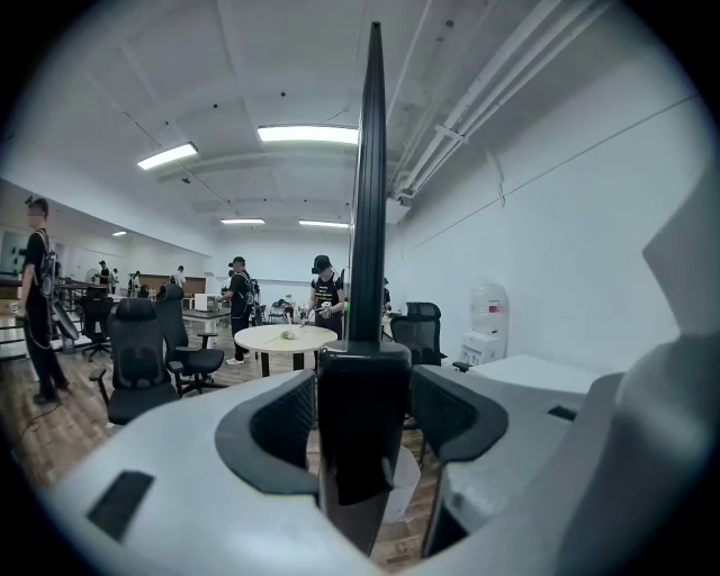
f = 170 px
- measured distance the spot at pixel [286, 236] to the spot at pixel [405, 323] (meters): 4.73
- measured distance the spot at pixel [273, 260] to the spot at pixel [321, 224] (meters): 1.89
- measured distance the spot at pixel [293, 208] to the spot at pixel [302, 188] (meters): 0.86
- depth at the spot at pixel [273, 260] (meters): 4.76
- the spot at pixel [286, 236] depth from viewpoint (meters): 4.82
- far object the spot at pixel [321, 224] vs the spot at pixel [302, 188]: spot at pixel [321, 224]
